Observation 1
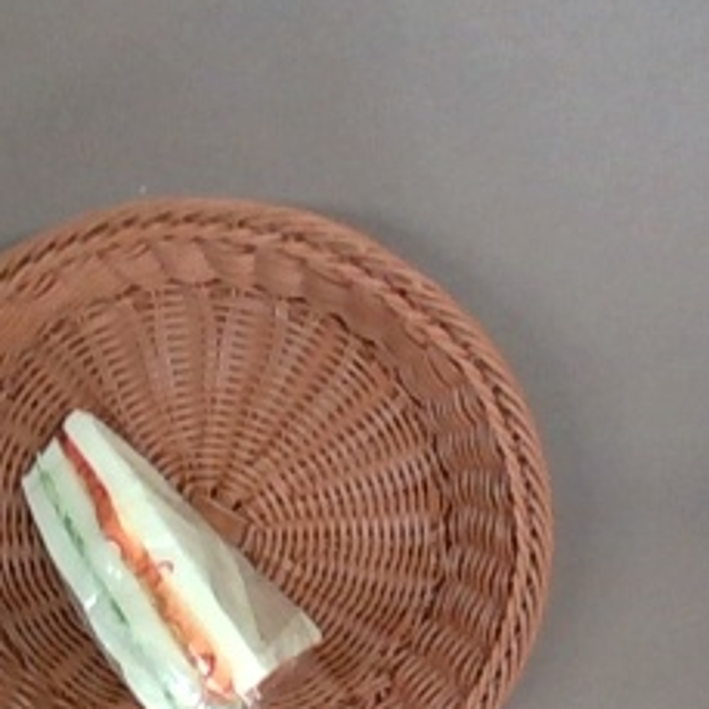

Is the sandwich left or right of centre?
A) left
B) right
A
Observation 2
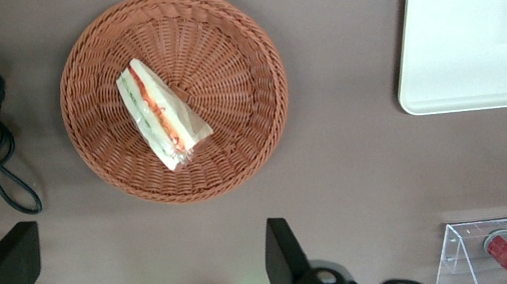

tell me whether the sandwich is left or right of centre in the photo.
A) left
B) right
A
